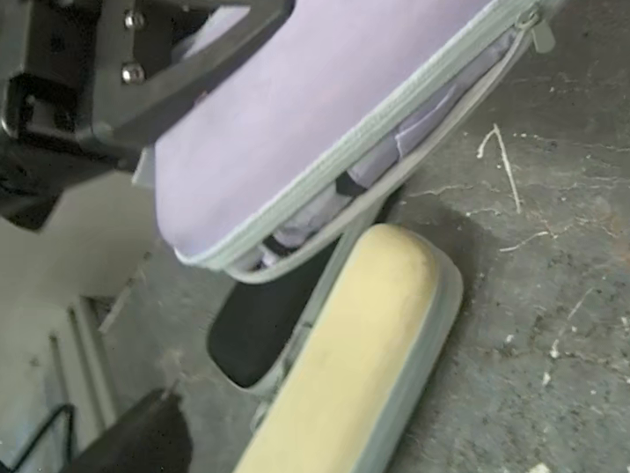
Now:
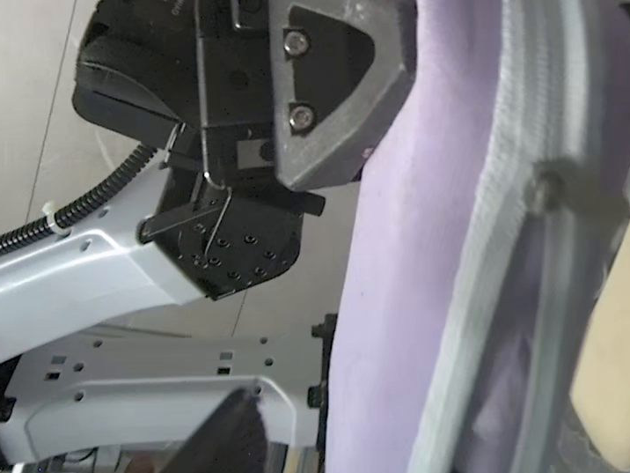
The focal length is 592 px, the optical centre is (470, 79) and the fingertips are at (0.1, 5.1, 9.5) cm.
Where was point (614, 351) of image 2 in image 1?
[279, 459]
